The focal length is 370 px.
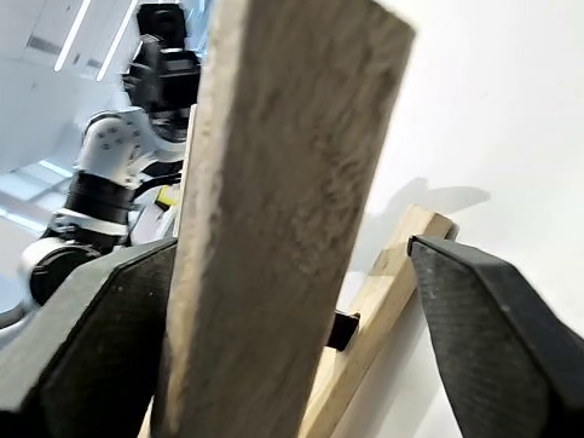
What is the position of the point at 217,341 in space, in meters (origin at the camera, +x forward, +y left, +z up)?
(0.062, 0.013, -0.021)

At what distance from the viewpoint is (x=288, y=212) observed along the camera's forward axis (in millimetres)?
62

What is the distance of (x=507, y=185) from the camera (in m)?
0.238

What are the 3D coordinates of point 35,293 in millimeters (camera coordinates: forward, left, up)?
(340, 233, -68)

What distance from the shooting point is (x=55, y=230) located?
375 millimetres

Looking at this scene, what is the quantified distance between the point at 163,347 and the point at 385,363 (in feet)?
0.766

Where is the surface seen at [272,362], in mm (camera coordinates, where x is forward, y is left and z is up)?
(68, 4, -27)

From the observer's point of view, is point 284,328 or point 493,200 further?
point 493,200

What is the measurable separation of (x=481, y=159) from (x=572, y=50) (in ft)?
0.283

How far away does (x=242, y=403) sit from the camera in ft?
0.220

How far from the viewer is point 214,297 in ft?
0.197

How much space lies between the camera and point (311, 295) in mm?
67

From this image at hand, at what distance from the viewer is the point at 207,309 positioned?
0.060 metres

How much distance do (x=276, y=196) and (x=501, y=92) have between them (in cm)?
29.0

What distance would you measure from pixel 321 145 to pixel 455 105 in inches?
12.15

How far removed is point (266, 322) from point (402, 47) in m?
0.053

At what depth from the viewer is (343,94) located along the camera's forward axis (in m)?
0.061

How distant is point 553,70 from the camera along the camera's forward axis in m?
0.247

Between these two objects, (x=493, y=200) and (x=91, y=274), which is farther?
(x=493, y=200)

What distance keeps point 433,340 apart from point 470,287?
0.082 ft

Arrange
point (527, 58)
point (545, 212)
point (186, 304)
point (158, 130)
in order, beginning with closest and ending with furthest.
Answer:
point (186, 304) → point (545, 212) → point (527, 58) → point (158, 130)

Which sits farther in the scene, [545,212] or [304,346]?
[545,212]

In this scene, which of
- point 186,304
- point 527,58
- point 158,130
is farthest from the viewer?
point 158,130
